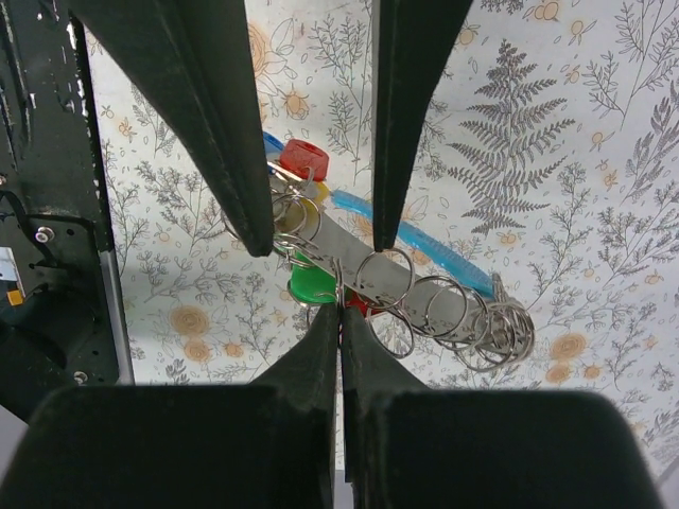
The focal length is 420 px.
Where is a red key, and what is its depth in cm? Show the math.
Location: (300, 156)
Edge pixels: (283, 149), (327, 171)
Size in the image = sqrt((327 - 283)**2 + (171 - 149)**2) = 49 px
Real size ~ 2.1 cm
Depth = focal length * real size / size in the image = 420 * 2.1 / 49 = 18.0 cm
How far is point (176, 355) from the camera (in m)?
0.45
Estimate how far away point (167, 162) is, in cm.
33.9
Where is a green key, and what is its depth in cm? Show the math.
Location: (312, 285)
Edge pixels: (289, 284), (334, 284)
Size in the image = 334 - 289 = 45 px
Real size ~ 1.7 cm
Depth = focal length * real size / size in the image = 420 * 1.7 / 45 = 15.9 cm
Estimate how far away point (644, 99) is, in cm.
32.2
